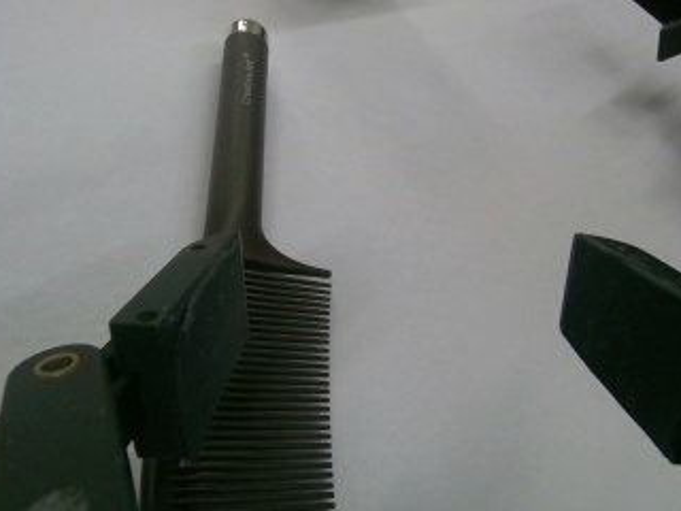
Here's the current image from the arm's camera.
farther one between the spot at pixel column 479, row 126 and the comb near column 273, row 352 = spot at pixel column 479, row 126
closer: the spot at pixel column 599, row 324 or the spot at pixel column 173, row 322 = spot at pixel column 173, row 322
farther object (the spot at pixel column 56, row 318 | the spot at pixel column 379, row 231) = spot at pixel column 379, row 231
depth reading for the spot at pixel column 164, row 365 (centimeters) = 6.7
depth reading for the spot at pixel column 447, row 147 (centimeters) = 24.2
